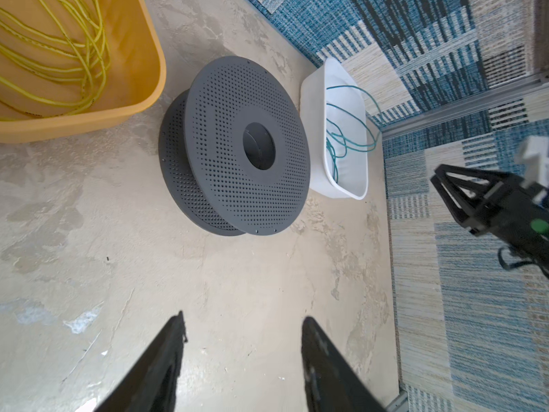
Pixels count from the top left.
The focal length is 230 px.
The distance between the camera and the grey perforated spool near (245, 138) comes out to 28.0 centimeters.
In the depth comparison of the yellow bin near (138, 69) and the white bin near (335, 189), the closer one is the yellow bin.
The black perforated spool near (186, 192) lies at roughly 27.7 centimeters from the camera.
